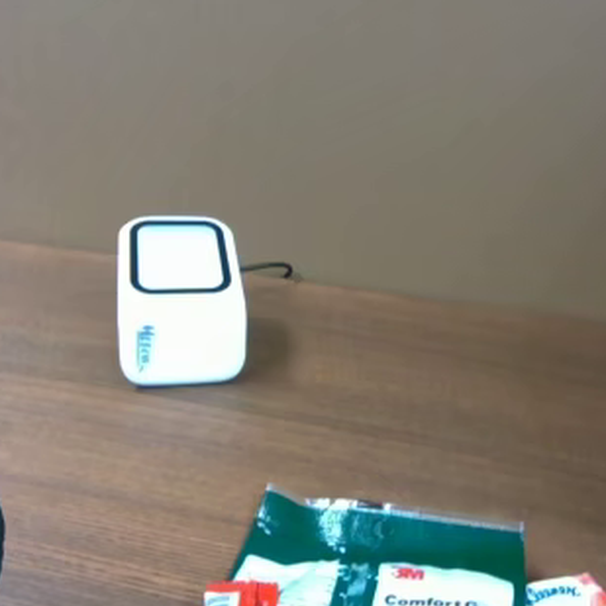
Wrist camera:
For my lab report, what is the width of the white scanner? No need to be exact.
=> 9 cm.
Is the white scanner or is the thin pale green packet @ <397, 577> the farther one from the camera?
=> The white scanner.
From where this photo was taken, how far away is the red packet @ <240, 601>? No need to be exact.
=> 28 cm.
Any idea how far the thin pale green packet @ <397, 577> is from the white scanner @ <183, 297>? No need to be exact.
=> 24 cm.
